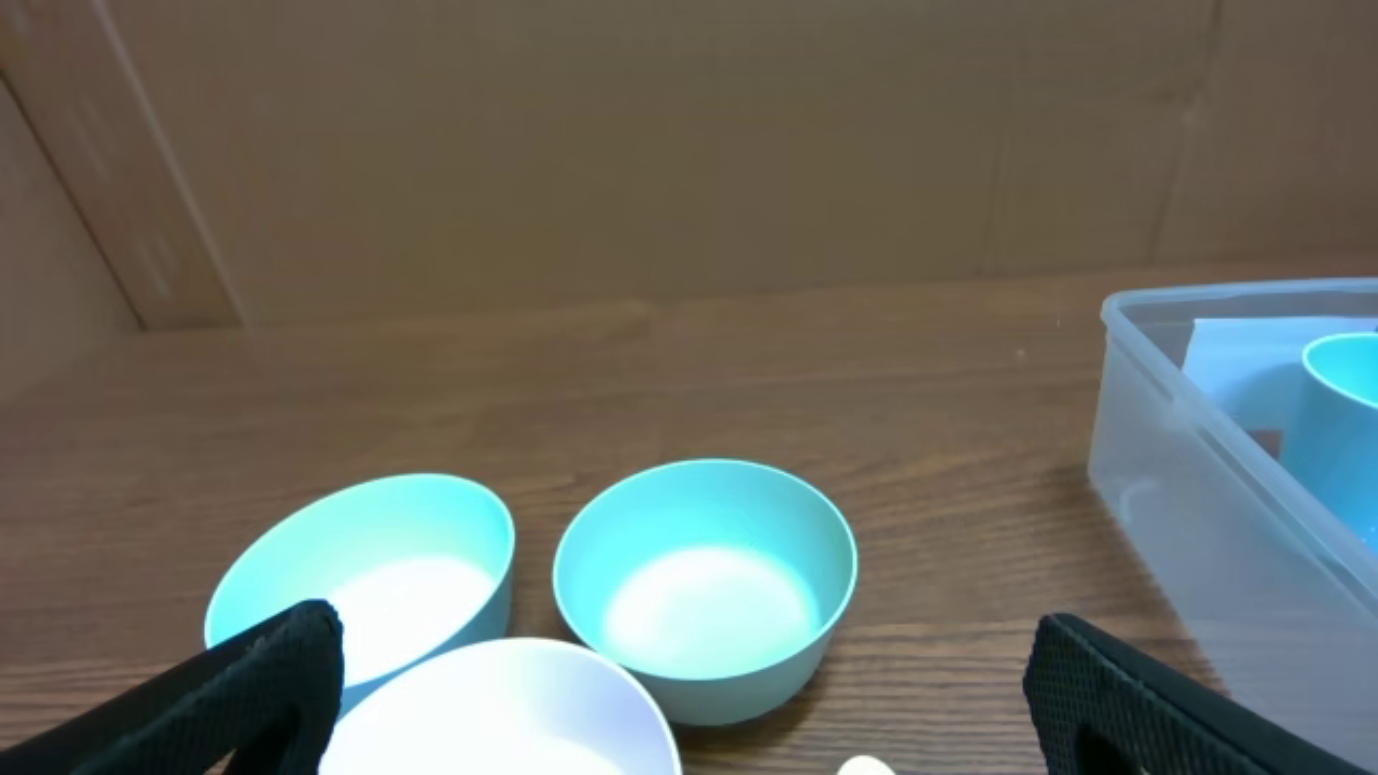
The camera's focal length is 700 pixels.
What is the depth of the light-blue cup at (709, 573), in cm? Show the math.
Actual size ≈ 11.6 cm
Opposite edges: (614, 487), (815, 669)
Size in the image = √((815 − 614)² + (669 − 487)²) = 271 px
Depth = focal length × actual size ÷ size in the image = 700 × 11.6 ÷ 271 = 30.0 cm
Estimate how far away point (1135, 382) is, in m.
0.299
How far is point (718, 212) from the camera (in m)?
0.575
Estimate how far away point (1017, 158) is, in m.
0.551
